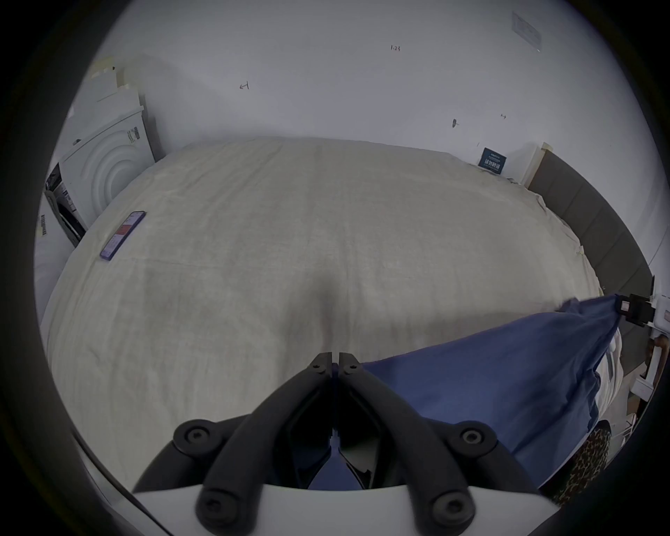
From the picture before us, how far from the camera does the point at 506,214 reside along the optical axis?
0.450 metres

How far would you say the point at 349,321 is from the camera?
236 mm

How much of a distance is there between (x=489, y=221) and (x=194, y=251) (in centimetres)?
66.5

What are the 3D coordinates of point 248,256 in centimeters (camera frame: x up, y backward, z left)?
(1.9, -28.4, 13.3)

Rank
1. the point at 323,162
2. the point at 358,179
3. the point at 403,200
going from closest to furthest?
the point at 403,200 → the point at 358,179 → the point at 323,162

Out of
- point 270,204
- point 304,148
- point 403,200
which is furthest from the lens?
point 304,148

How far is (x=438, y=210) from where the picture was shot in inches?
15.95

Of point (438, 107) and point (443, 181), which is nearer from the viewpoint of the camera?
point (443, 181)

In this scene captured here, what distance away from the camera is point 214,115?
66.8 cm

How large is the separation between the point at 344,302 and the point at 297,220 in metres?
0.176

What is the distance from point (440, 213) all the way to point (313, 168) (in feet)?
1.125

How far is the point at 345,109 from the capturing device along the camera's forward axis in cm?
69.0

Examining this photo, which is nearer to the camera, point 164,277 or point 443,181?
point 164,277

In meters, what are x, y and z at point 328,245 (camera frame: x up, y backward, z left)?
(0.035, -0.306, 0.011)

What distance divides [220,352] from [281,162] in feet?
1.696

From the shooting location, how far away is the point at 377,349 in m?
0.217

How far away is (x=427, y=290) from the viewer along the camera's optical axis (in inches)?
10.68

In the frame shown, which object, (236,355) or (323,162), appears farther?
(323,162)

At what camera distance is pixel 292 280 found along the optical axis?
265 mm

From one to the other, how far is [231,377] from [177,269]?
20.5 centimetres

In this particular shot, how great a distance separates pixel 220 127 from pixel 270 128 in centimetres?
28.4

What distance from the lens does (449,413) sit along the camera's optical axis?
134 mm

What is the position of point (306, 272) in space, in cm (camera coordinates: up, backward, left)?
(-0.5, -27.3, 4.0)
